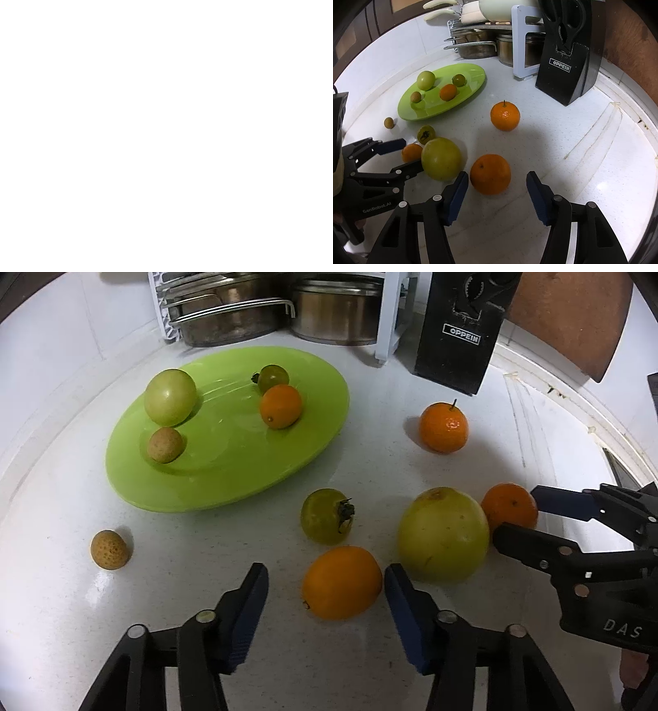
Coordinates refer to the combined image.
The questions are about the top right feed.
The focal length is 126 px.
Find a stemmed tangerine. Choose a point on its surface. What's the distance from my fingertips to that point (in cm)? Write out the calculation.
Where the fingertips would meet: pixel (498, 174), depth ≈ 12.9 cm
Stemmed tangerine: pixel (504, 116), depth ≈ 15.7 cm
Forward = object depth - fingertip depth = 15.7 - 12.9 = 2.8 cm
Right of the fingertips ≈ 0.9 cm
Down from the fingertips ≈ -6.6 cm
Straight-line distance = √(forward² + right² + down²) = √(2.8² + 0.9² + (-6.6)²) = 7.2 cm
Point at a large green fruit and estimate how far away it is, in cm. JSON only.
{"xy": [441, 158], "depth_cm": 11.5}
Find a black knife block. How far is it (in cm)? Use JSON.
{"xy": [566, 71], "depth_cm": 16.0}
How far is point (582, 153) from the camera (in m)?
0.150
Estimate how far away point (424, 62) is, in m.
0.395
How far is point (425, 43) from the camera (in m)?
0.341
